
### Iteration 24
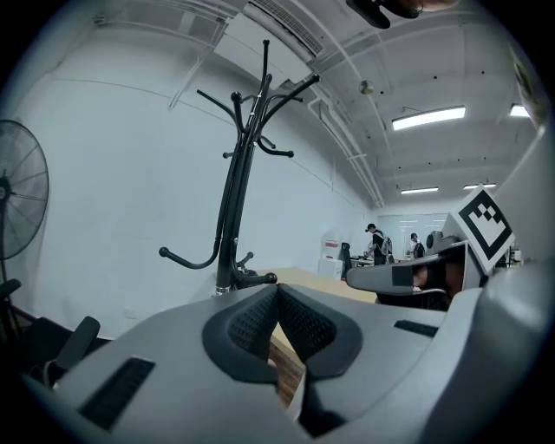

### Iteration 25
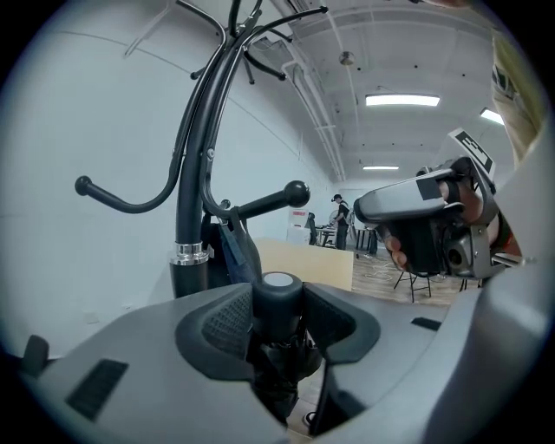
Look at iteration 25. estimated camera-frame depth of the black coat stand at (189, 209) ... 0.14 meters.
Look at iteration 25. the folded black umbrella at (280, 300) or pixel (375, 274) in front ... The folded black umbrella at (280, 300).
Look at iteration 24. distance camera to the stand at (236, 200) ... 0.30 meters.
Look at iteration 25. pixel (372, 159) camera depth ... 4.18 meters.
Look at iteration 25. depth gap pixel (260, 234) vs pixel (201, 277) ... 1.49 meters.
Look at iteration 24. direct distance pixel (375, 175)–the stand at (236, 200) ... 4.74 meters.
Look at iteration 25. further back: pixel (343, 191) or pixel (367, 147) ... Pixel (343, 191).
